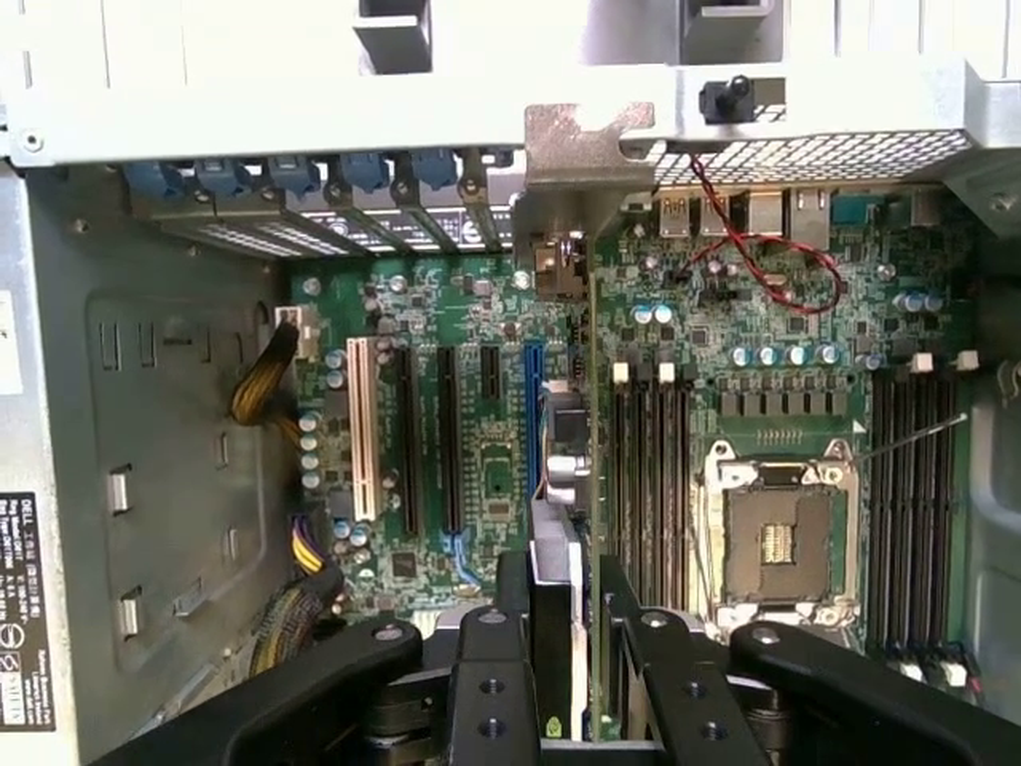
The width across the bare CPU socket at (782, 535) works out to 48 mm.
